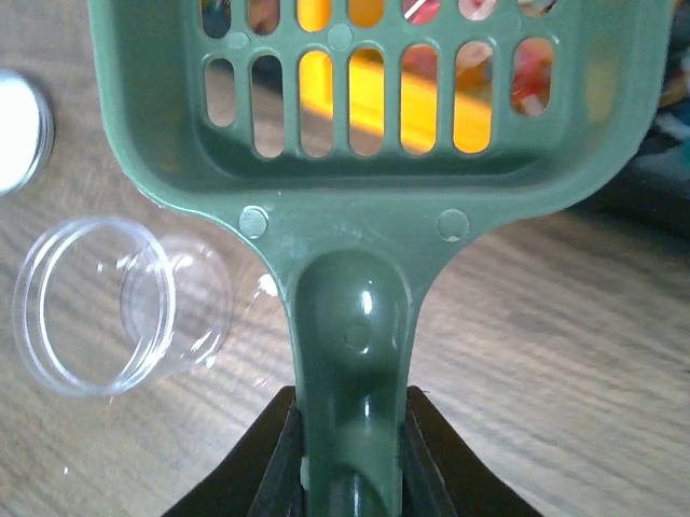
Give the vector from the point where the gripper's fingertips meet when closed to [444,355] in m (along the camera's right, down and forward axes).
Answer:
(0.048, 0.013, 0.107)

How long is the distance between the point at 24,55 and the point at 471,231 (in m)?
0.366

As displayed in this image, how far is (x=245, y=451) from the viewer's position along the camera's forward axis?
0.208ft

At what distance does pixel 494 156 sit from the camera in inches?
3.66

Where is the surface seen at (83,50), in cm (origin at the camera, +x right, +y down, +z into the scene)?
(-17.6, -14.2, 28.3)

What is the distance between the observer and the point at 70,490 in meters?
0.260

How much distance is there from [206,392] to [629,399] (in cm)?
21.0

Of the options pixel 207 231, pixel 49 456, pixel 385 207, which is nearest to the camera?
pixel 385 207

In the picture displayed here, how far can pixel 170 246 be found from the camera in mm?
251

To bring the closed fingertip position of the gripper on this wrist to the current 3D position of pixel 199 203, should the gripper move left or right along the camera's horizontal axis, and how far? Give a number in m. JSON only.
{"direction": "left", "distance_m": 0.027}

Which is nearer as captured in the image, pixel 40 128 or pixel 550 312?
pixel 550 312

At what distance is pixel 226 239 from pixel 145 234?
0.162 feet

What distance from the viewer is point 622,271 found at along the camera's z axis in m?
0.184

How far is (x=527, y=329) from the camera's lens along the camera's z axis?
0.633 ft

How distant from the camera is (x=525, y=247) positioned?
196 mm

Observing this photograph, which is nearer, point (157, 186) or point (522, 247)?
point (157, 186)

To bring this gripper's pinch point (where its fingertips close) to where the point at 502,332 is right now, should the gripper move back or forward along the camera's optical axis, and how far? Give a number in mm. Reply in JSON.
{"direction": "forward", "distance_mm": 101}

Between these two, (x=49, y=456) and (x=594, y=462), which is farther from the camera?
(x=49, y=456)

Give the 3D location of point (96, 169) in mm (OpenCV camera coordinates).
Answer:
(-161, -58, 272)

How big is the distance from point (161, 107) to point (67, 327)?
0.792ft

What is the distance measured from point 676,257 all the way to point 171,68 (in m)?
0.204

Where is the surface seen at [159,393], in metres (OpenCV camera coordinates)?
(-0.109, 0.080, 0.247)

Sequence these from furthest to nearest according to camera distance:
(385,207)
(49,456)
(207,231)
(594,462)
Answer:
(49,456), (207,231), (594,462), (385,207)

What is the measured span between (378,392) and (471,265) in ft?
0.441

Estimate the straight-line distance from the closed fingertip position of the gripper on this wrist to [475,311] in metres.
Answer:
0.122

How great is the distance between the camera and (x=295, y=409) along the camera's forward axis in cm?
8.0

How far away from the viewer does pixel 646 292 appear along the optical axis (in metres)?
0.180
